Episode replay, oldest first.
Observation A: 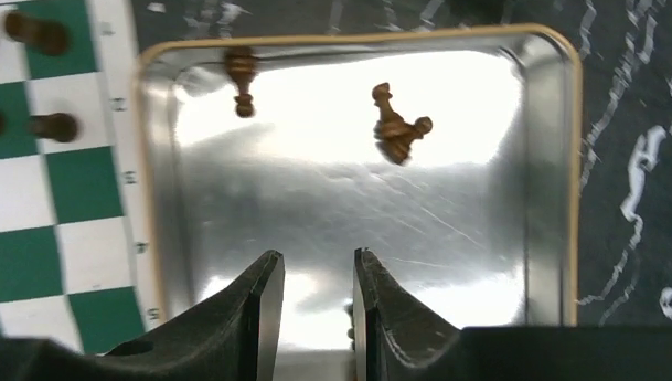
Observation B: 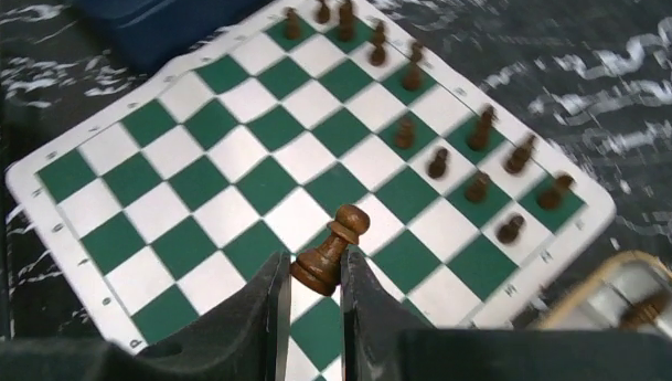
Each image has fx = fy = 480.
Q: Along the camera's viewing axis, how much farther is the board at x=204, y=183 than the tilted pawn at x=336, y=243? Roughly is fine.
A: 0.22 m
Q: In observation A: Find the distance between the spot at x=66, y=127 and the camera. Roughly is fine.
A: 0.24 m
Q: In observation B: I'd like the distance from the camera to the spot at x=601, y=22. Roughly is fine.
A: 0.43 m
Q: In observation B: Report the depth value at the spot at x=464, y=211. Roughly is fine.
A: 0.35 m
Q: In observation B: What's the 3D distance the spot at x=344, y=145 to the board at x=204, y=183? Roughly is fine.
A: 0.11 m
